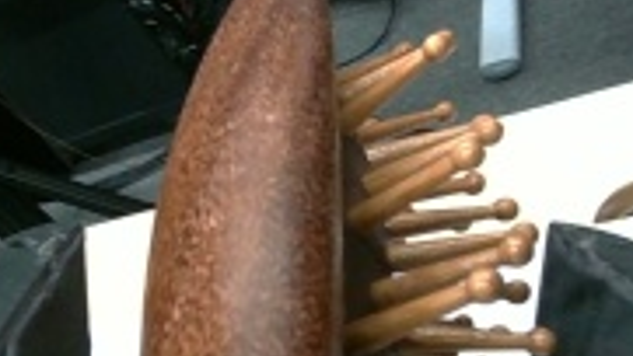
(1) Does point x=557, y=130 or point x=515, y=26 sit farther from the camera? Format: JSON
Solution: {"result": "point x=515, y=26"}
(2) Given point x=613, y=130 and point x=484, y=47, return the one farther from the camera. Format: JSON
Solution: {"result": "point x=484, y=47"}
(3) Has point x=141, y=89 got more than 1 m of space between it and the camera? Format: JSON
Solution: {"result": true}
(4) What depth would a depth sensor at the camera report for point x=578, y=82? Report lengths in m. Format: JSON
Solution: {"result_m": 1.28}
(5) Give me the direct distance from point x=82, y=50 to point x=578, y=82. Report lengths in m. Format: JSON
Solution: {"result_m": 0.95}
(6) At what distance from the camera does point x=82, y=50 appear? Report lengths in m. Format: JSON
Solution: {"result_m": 1.56}
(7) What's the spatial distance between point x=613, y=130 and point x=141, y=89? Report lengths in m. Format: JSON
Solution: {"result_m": 1.40}
